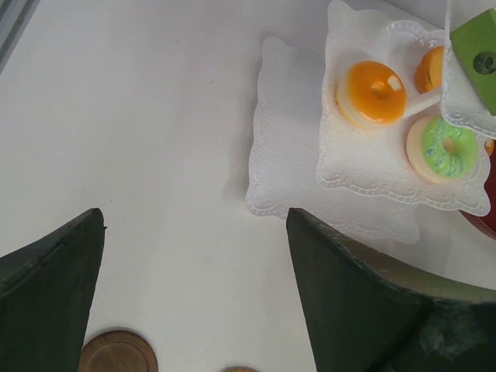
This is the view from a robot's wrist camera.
<question>When pixel columns are numbered from the right, which object has the smaller column index, the green donut at (451, 164) or the orange donut at (370, 89)?
A: the orange donut
B: the green donut</question>
<answer>B: the green donut</answer>
<question>Which way in the image should the green donut at (451, 164) be dragged so it ends up nearer the orange donut at (370, 89), left or right?
A: right
B: left</question>
<answer>B: left</answer>
